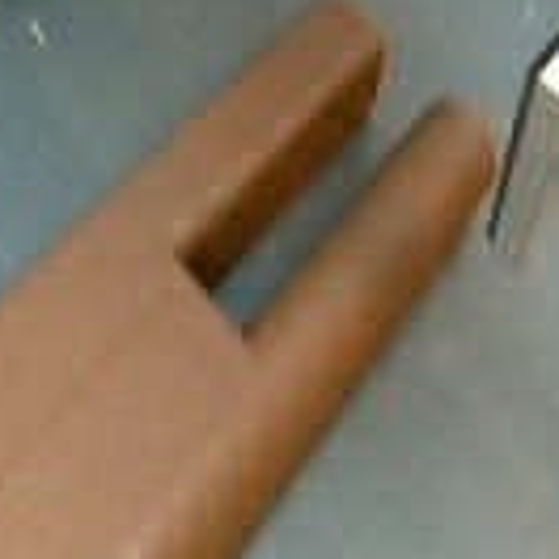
(1) Which has the lower depth value, the point at [40, 514] or the point at [192, 256]?
Solution: The point at [40, 514].
(2) Camera distance of the point at [362, 501]?
Solution: 151 millimeters.
(3) Between the point at [213, 400] and the point at [154, 6], what's closest to the camera?
Solution: The point at [213, 400].
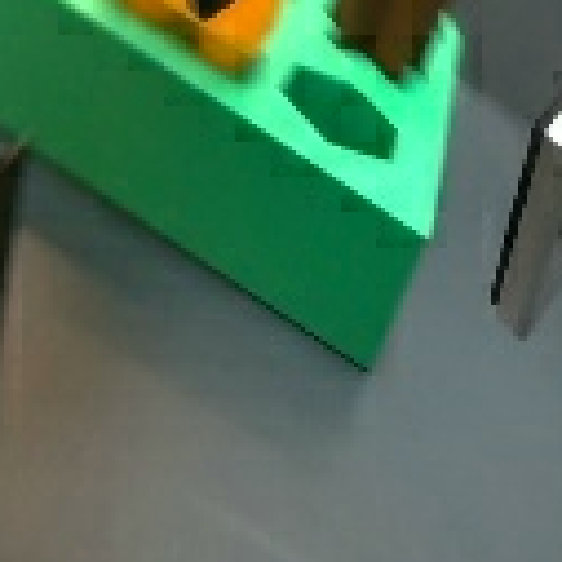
(4) Which has the lower depth value, the point at [533, 258] or the point at [103, 55]?
Solution: The point at [533, 258].
(5) Camera distance of the point at [298, 219]?
Solution: 249 millimeters.
(6) Between the point at [289, 311] and the point at [471, 2], what's closest to the camera?
Solution: The point at [289, 311].
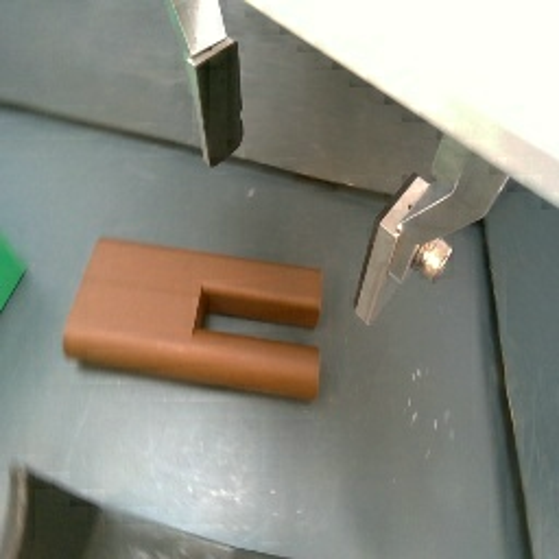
(7) Which has the lower depth value, the point at [494, 383] or the point at [36, 538]?
Solution: The point at [36, 538].
(8) Camera distance of the point at [372, 193]?
Solution: 278 millimeters.
(9) Between the point at [374, 470] and the point at [25, 496], what's closest to the camera?
Solution: The point at [25, 496].
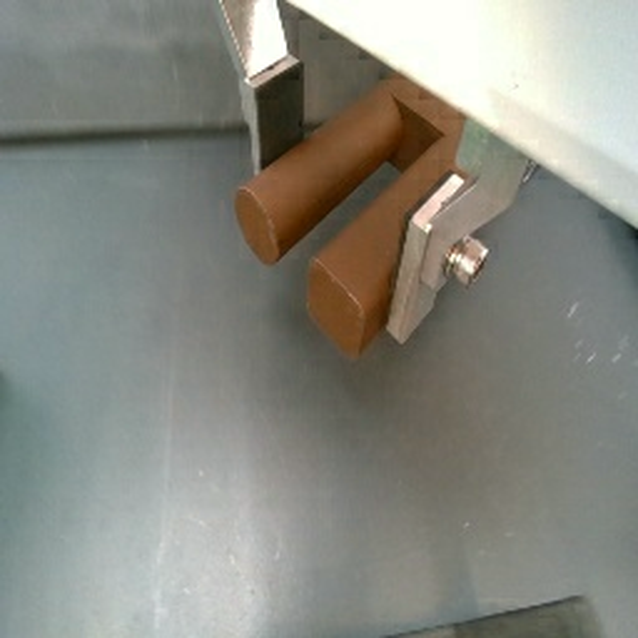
(10) Which has the lower depth value, the point at [484, 424] or the point at [48, 208]?
Solution: The point at [484, 424].
(11) Camera distance of the point at [43, 512]?
Solution: 147 millimeters.
(12) Between the point at [83, 527] and the point at [175, 355], what's closest to the camera?
Solution: The point at [83, 527].
